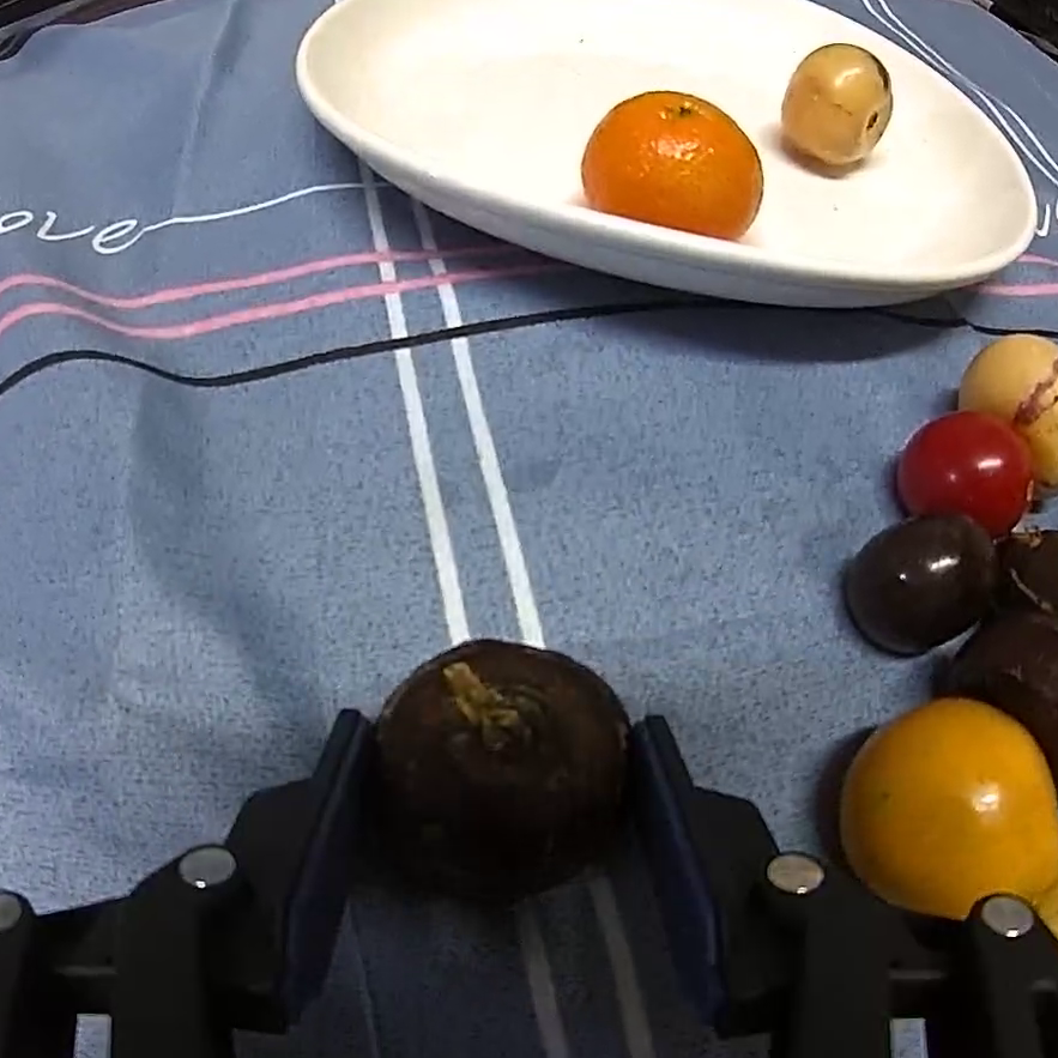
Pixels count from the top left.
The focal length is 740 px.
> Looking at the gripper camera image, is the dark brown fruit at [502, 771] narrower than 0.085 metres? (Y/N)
Y
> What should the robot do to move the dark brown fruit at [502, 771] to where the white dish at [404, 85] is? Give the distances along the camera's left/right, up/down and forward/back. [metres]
Left 0.034 metres, up 0.196 metres, forward 0.124 metres
